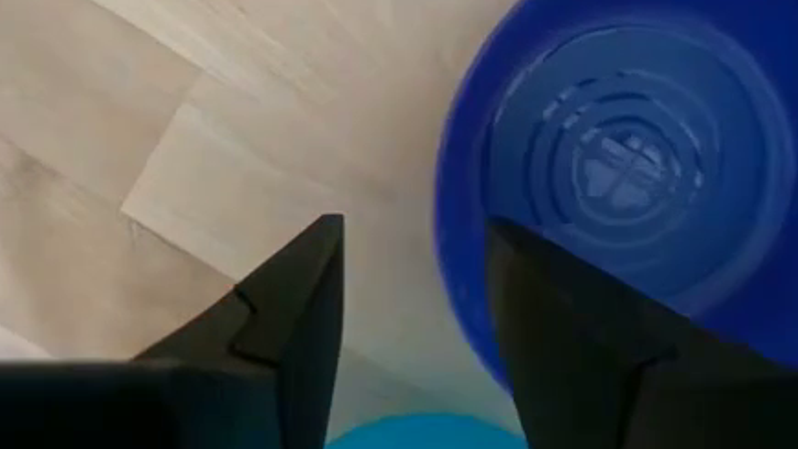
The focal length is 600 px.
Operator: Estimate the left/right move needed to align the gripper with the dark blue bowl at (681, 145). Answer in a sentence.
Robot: Seen from the wrist camera, the dark blue bowl at (681, 145) is offset from the fingertips by 3.0 in to the right.
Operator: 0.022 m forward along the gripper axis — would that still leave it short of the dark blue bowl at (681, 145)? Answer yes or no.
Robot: yes
